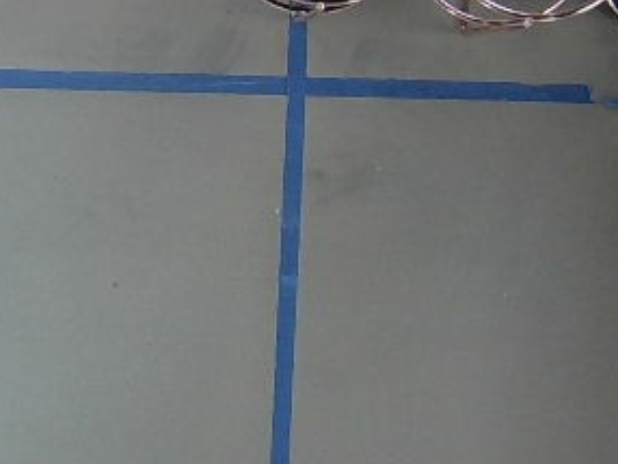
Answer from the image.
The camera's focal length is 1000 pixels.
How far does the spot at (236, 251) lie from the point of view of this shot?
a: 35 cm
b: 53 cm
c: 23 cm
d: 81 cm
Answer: b
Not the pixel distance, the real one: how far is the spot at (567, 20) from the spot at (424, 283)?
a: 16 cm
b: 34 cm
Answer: a
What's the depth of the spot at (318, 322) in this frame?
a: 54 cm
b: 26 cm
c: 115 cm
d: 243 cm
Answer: a
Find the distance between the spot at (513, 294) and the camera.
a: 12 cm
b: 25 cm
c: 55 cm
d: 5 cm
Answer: c
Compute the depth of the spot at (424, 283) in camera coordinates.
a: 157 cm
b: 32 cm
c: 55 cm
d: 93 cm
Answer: c
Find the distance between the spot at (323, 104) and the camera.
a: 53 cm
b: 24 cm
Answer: a
